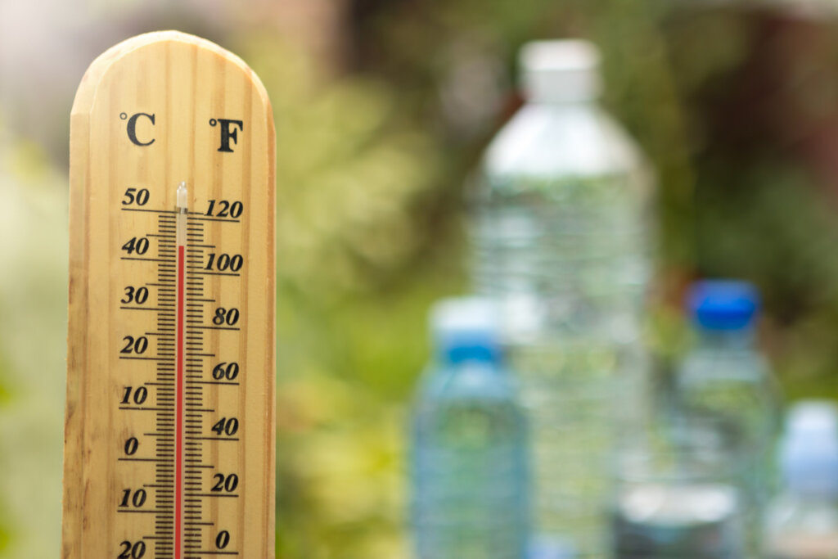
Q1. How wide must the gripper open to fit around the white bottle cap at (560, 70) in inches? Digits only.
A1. 1.3

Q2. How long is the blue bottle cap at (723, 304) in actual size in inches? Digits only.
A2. 1.1

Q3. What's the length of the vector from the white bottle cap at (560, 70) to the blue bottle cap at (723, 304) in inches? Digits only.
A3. 5.3

